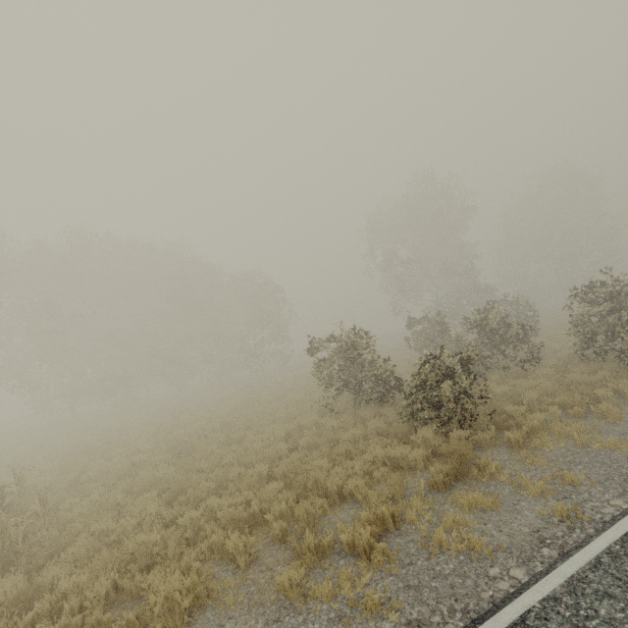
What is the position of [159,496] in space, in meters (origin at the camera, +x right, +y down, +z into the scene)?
(-4.33, 5.09, 8.79)

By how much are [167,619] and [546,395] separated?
11.2 meters

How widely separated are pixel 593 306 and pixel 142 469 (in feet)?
58.6

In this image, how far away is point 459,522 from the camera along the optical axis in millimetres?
5223

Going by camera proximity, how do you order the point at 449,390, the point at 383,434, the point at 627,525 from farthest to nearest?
the point at 383,434, the point at 449,390, the point at 627,525

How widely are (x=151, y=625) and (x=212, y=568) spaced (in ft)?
3.79

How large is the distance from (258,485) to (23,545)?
5279mm

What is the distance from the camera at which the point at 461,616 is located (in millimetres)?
3674

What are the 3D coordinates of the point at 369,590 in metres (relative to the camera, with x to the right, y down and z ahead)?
(0.76, 3.81, 4.33)

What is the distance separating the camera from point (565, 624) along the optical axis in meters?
3.21

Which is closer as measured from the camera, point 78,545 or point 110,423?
point 78,545

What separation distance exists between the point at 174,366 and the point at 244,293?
35.4 feet

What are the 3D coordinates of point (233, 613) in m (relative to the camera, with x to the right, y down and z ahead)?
(-1.14, 4.21, 4.41)

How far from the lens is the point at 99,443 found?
16203 mm

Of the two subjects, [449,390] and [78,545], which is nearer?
[78,545]

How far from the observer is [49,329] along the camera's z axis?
78.5 ft

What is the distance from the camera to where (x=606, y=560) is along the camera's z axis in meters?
3.83

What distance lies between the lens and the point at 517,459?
6891 millimetres

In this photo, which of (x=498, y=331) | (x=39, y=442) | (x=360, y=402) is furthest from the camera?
(x=39, y=442)

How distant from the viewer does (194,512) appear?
6.85 metres

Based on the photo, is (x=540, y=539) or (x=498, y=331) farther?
(x=498, y=331)

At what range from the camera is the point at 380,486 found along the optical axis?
23.5 feet
